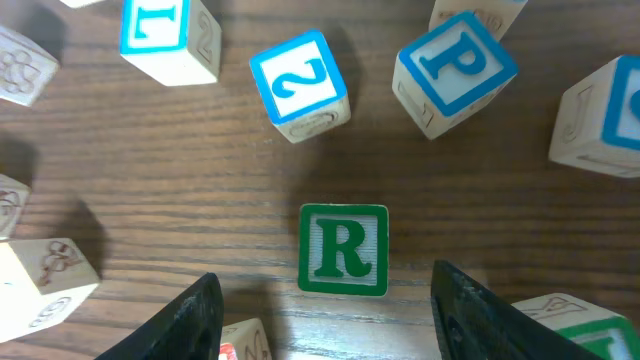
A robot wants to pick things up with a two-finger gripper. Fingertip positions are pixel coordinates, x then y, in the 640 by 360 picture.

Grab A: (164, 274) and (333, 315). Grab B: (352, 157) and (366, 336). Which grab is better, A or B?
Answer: B

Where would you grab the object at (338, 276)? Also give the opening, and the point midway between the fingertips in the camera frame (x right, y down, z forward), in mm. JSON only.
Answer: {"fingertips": [[285, 242], [415, 245]], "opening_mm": 52, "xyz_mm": [13, 26, 131]}

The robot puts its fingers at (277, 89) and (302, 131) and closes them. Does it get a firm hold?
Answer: No

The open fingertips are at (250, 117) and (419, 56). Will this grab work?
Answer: No

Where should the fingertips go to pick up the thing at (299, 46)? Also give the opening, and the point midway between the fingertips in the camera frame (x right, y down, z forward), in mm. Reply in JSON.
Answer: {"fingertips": [[253, 123], [364, 75]], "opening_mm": 53, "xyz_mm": [-4, -34, 142]}

